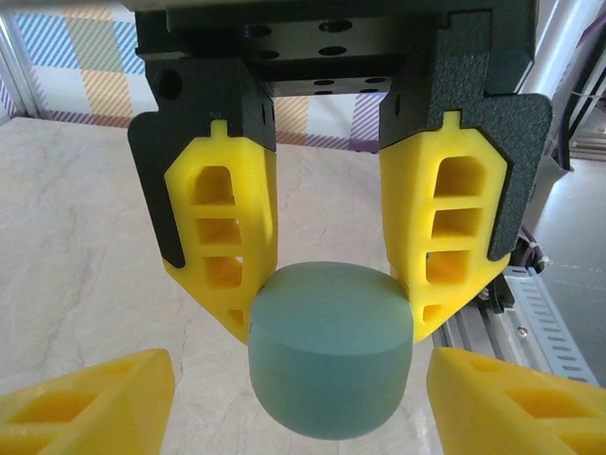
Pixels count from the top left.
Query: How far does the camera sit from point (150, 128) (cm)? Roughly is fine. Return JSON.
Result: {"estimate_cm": 8}
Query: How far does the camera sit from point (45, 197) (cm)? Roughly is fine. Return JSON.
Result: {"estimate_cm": 51}
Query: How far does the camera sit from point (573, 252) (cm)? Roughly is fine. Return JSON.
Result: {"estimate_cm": 49}
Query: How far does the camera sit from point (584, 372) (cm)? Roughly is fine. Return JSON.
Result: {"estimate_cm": 35}
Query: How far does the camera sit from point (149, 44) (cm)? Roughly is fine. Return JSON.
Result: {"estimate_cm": 8}
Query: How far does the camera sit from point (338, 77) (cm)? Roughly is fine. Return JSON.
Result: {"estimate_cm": 11}
